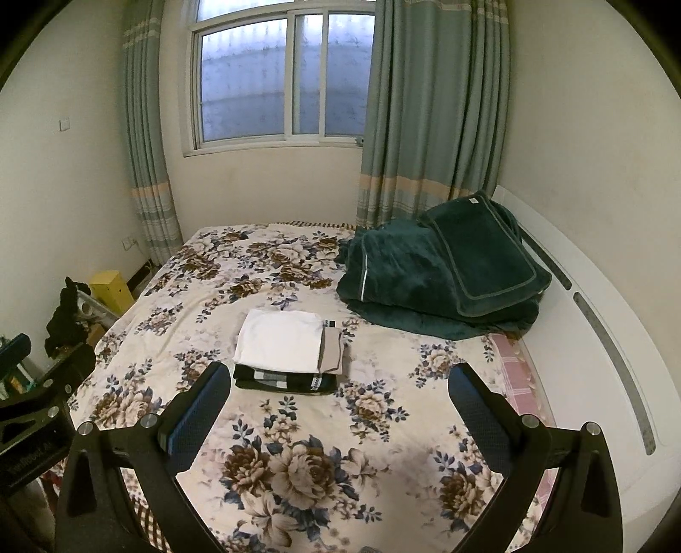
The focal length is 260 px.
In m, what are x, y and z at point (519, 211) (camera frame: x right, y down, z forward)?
(0.977, -0.422, 1.101)

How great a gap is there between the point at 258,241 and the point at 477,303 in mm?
1182

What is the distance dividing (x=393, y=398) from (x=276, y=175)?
61.87 inches

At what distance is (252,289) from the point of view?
44.10 inches

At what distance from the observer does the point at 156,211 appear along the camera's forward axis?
5.880 feet

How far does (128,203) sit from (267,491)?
7.986ft

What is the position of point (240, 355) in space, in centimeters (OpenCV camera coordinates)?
(-24.8, 16.9, 64.5)

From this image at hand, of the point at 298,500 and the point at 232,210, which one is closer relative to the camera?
the point at 298,500

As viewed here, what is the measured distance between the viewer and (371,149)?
1394 millimetres

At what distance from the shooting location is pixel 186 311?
0.994 meters

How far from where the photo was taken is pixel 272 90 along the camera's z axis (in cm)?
141.7

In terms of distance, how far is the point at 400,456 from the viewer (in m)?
0.609

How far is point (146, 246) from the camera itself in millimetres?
2052

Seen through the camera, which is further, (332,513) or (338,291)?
(338,291)

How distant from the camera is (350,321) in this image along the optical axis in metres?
1.010

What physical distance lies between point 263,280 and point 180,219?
4.734 feet
